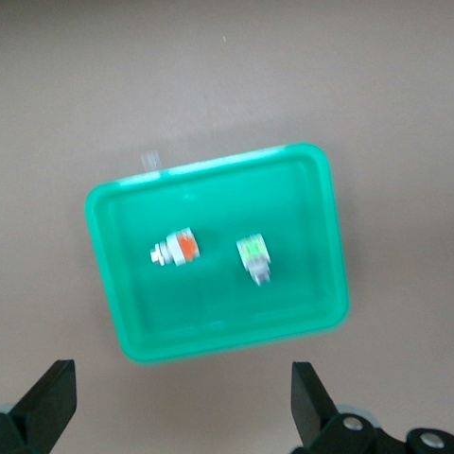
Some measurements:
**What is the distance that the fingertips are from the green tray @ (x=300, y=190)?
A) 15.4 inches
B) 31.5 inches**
A)

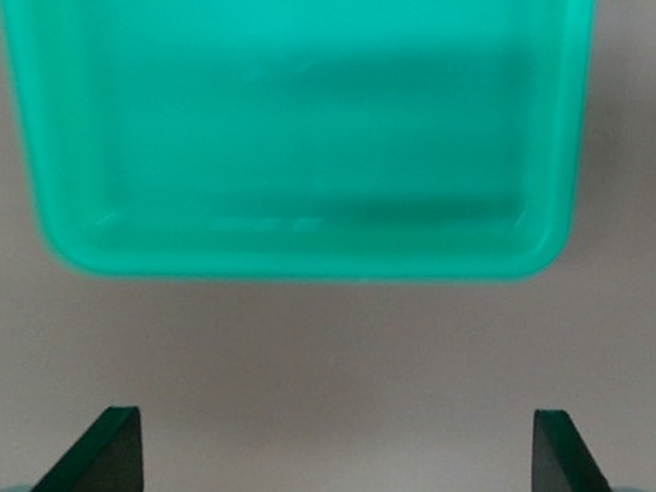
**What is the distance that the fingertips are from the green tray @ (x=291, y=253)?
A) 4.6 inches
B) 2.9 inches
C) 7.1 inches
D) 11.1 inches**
D)

